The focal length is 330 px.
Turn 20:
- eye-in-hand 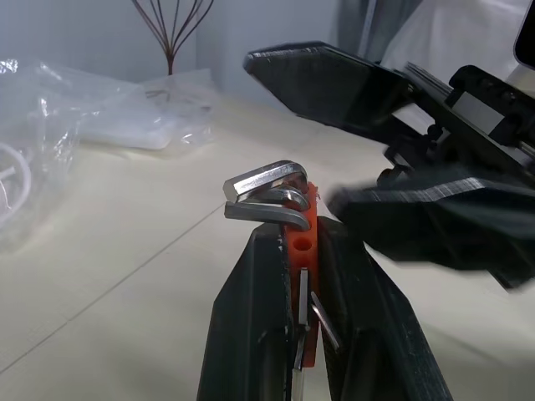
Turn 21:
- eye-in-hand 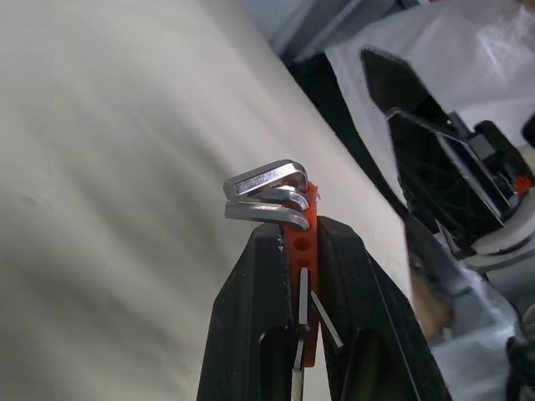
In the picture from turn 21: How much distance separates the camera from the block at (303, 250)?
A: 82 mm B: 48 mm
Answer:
A: 82 mm
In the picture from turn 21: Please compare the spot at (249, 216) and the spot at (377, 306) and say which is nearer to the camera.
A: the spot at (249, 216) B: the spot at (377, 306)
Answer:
B: the spot at (377, 306)
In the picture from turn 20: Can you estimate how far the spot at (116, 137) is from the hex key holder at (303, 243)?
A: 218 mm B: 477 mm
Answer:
B: 477 mm
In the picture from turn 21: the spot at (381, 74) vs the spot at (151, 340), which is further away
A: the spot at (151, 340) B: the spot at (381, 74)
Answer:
B: the spot at (381, 74)
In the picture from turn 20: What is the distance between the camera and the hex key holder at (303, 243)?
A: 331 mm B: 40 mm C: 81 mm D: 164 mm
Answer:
C: 81 mm
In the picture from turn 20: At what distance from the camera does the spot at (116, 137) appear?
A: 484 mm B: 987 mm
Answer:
A: 484 mm
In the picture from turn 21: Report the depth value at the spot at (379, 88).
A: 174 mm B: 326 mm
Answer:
A: 174 mm
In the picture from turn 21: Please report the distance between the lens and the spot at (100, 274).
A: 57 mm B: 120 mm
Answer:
B: 120 mm
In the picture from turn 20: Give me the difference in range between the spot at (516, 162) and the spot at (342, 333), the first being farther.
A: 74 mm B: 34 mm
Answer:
B: 34 mm
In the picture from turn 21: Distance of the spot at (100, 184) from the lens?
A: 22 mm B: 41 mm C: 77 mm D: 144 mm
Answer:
D: 144 mm
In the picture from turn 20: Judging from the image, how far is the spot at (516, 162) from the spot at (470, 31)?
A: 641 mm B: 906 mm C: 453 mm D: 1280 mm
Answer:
A: 641 mm
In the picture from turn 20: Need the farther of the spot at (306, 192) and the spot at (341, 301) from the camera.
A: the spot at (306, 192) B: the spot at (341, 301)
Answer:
A: the spot at (306, 192)
